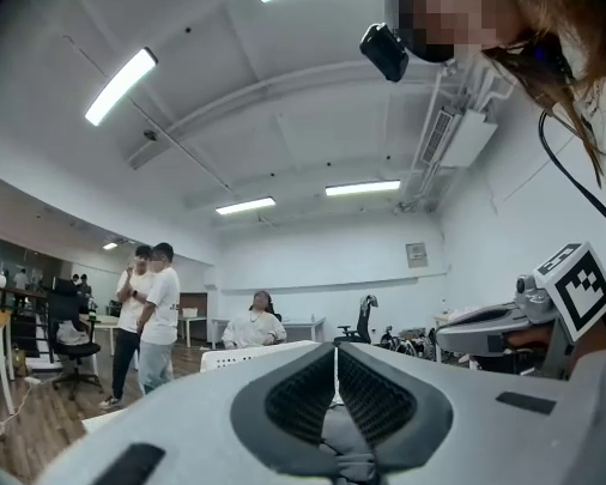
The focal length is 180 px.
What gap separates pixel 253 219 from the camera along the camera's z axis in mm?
4555

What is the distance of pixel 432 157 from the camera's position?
6.818ft

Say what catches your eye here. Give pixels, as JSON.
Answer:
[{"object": "basket", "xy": [249, 353]}]

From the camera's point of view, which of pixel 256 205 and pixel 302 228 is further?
pixel 302 228

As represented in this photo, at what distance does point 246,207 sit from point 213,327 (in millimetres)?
3169

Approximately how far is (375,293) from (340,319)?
956 mm

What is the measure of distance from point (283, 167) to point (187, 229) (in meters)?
2.768

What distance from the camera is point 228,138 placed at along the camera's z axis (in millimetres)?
2650

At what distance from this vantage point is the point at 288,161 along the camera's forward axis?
10.332 feet

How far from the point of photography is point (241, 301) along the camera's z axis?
451.7cm

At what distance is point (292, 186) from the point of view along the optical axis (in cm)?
353.2

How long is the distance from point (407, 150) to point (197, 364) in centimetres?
550.7

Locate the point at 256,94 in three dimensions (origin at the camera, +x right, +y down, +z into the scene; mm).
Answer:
(-652, -1908, 2002)

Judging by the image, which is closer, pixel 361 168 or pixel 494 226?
pixel 494 226

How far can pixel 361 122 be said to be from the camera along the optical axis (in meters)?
2.290

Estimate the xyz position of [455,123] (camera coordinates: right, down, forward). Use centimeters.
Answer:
(175.4, -148.8, 149.9)

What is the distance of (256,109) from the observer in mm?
2147

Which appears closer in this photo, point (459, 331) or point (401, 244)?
point (459, 331)
